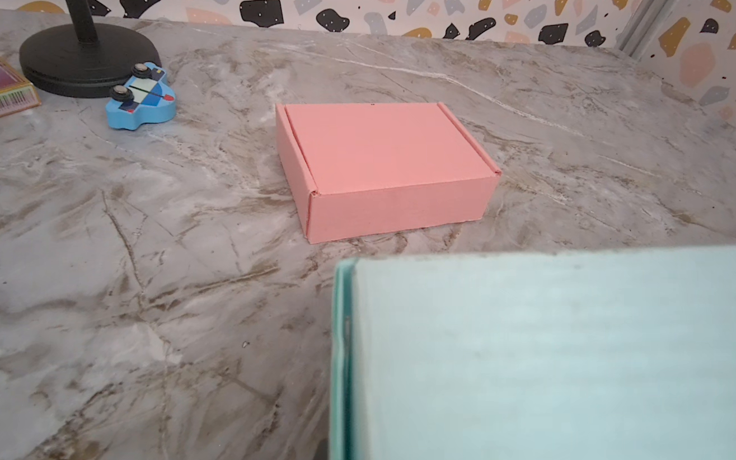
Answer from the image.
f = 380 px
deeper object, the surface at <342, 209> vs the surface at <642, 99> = the surface at <642, 99>
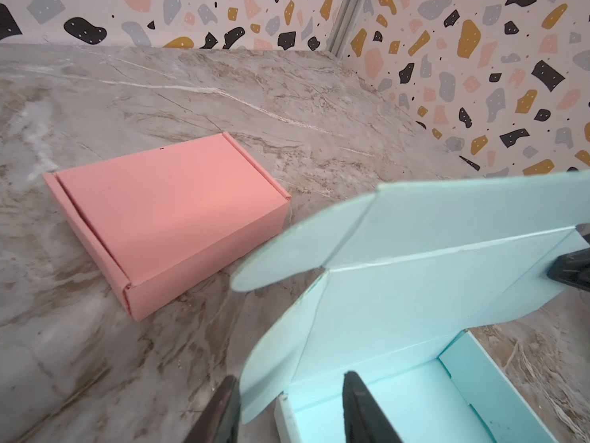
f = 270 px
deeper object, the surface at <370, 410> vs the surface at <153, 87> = the surface at <153, 87>
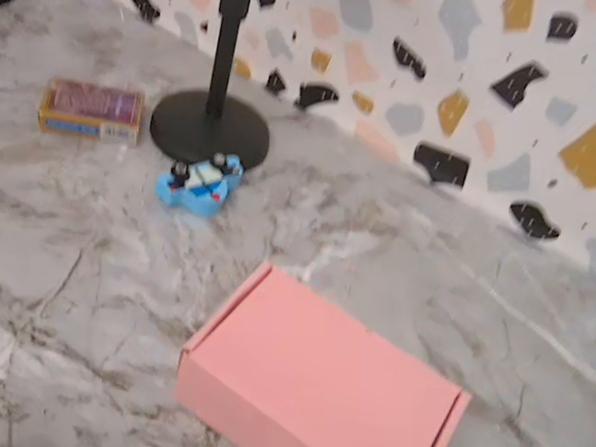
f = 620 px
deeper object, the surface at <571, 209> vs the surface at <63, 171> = the surface at <571, 209>
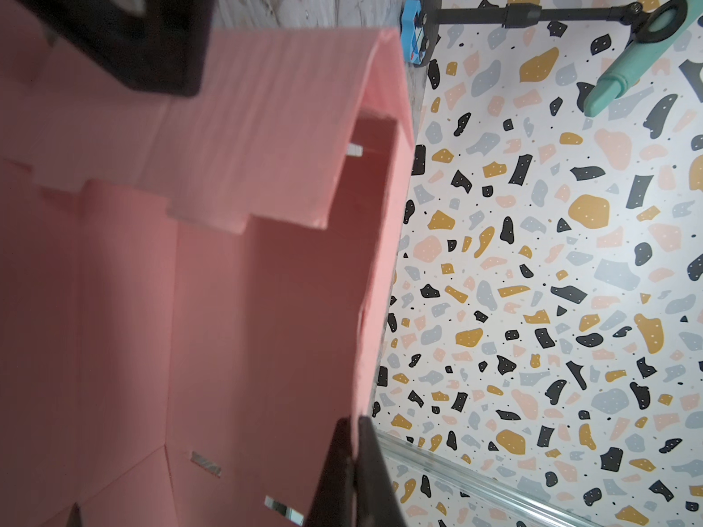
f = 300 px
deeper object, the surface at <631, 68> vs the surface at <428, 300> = the surface at <428, 300>
